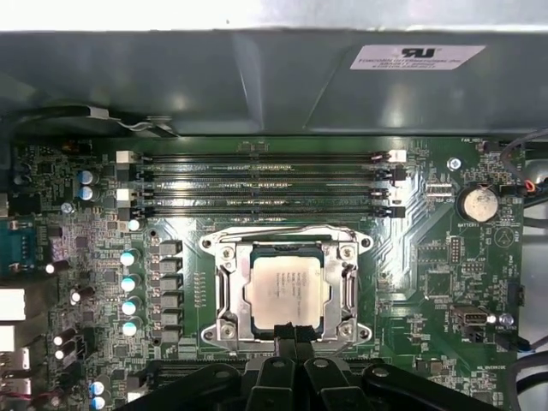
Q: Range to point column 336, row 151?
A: 7.9 in.
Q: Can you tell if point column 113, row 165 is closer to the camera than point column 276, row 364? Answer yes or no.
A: No.
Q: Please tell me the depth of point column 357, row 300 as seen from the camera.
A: 8.0 in.
